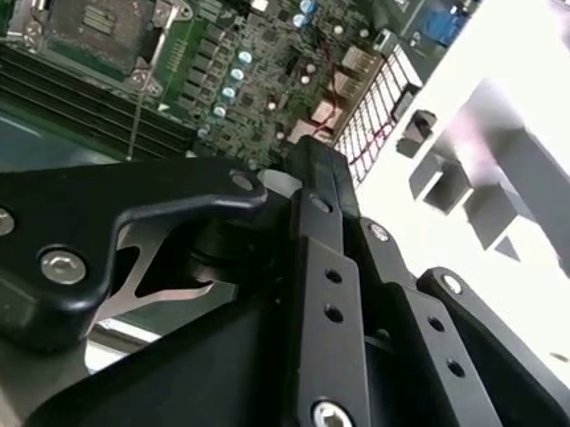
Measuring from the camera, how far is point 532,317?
1.566 ft

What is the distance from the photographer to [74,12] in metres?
0.32

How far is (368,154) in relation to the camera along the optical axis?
235 mm

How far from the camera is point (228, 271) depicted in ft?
0.36

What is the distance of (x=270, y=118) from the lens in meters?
0.36

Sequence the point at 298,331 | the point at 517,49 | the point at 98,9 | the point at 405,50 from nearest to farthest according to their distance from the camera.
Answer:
1. the point at 298,331
2. the point at 405,50
3. the point at 98,9
4. the point at 517,49

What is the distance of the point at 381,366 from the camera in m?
0.09

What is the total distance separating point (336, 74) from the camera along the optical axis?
32.5 centimetres

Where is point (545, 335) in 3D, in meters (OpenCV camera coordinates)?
(0.241, 0.113, 0.490)

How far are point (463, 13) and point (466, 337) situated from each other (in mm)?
145

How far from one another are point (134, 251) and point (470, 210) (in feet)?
1.18

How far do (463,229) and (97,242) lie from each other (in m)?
0.39

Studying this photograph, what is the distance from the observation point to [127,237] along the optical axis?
0.292 feet

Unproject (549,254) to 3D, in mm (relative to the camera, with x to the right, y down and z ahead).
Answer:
(217, 34, 432)

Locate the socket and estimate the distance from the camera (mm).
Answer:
(94,13), 320 mm

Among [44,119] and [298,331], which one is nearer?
[298,331]

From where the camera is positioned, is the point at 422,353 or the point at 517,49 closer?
the point at 422,353

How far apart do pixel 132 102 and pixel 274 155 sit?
103 mm
